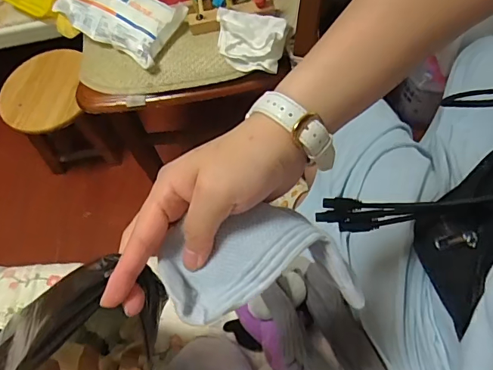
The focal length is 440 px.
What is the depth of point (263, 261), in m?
0.249
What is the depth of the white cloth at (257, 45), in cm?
71.2
